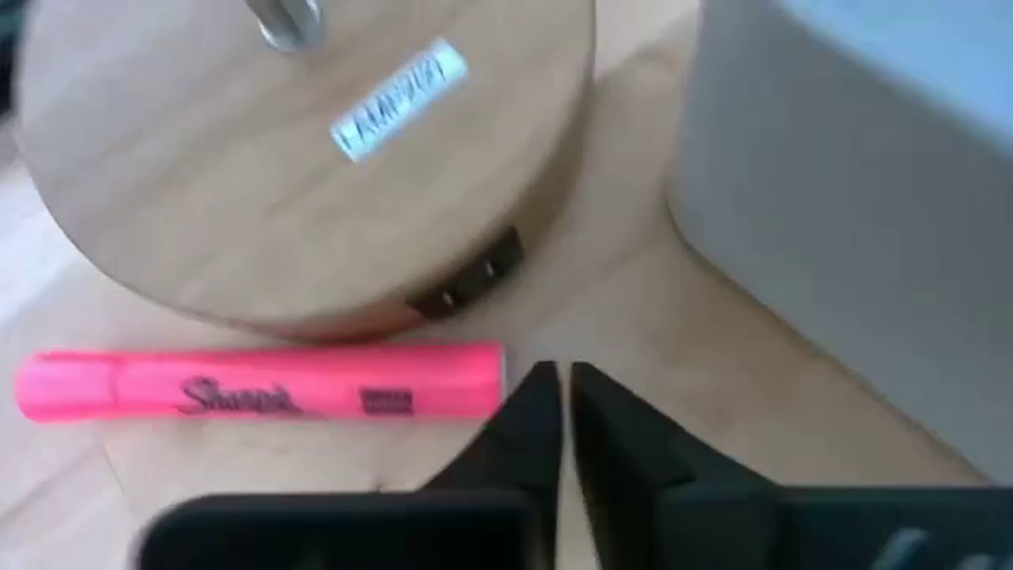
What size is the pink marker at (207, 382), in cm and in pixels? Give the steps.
Physical size: about 11.8 cm
Endpoints: (14, 383), (504, 381)
Size in pixels = sqrt((504 - 14)^2 + (383 - 381)^2) = 490 px
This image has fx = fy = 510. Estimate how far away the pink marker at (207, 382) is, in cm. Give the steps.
Depth = focal length * physical size / size in pixels = 510 * 11.8 / 490 = 12.3 cm
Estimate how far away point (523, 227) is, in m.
0.12
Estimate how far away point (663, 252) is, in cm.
13.0
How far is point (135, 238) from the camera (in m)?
0.11
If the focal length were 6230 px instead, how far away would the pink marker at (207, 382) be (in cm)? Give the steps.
Depth = focal length * physical size / size in pixels = 6230 * 11.8 / 490 = 150.0 cm
